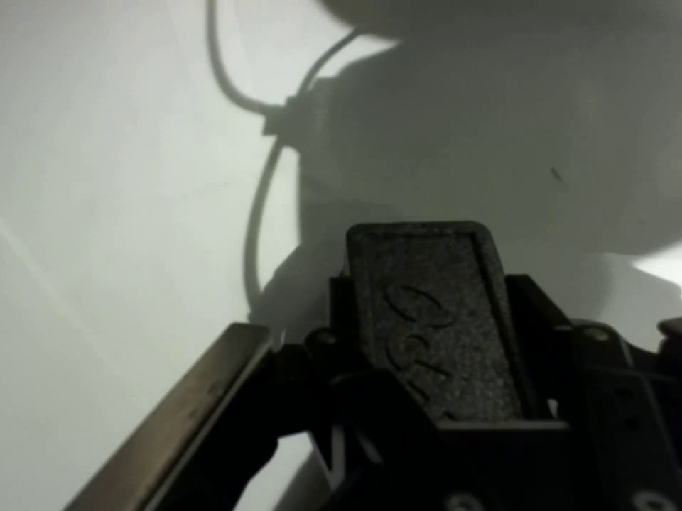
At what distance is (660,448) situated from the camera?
0.081 m

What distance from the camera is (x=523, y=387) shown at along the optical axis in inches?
5.48

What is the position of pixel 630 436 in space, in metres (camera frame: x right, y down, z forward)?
(0.047, 0.029, 0.084)

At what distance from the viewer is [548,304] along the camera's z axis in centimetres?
14.3

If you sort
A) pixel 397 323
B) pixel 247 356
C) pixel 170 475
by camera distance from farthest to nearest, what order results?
pixel 397 323
pixel 247 356
pixel 170 475

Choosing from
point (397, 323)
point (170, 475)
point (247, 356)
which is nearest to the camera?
point (170, 475)

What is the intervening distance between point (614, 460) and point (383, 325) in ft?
0.275

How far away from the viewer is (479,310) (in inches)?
6.20

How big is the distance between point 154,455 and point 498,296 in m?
0.109

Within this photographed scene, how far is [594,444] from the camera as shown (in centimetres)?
8.3

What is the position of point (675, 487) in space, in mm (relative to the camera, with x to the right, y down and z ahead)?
(46, 32, 72)

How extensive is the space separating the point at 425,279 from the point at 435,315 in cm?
1.3

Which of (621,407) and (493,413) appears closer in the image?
(621,407)

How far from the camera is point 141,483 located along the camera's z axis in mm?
80

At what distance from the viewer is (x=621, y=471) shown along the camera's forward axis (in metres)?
0.075

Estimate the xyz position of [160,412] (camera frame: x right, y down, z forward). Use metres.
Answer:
(-0.033, 0.029, 0.096)

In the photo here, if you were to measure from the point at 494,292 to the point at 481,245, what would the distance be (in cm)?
1.8

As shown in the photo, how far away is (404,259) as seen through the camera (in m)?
0.169

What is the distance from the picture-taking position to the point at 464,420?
0.138 metres

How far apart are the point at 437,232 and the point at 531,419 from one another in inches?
2.64

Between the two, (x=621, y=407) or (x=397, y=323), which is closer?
(x=621, y=407)

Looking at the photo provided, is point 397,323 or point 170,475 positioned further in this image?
point 397,323

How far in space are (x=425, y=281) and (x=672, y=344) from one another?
0.222 ft
